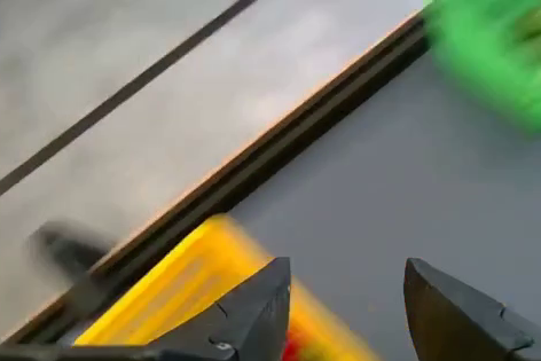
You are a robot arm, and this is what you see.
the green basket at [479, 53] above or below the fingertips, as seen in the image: above
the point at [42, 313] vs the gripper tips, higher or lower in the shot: lower
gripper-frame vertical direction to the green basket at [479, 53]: up
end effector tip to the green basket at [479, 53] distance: 0.201 m
